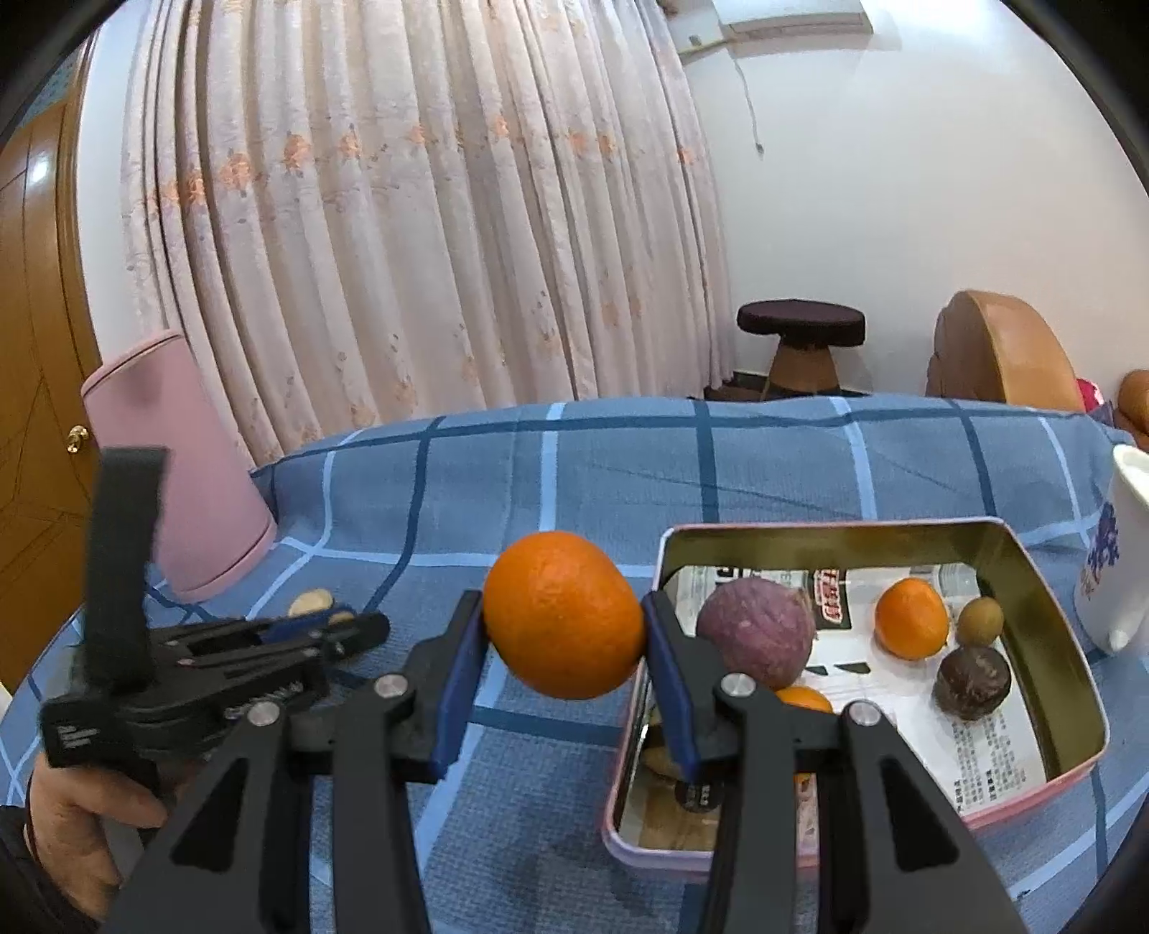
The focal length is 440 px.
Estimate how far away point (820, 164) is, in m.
1.457
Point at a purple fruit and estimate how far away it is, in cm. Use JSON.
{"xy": [760, 623], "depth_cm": 14.3}
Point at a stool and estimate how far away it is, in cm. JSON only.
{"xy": [808, 329], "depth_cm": 155.3}
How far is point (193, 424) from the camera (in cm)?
27.2
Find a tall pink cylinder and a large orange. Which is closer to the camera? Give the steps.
Tall pink cylinder: at (217, 510), depth ≈ 29.7 cm
Large orange: at (560, 611), depth ≈ 9.8 cm
Comparison: 9.8 < 29.7
Closer to the camera: large orange
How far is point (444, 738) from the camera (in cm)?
6.8
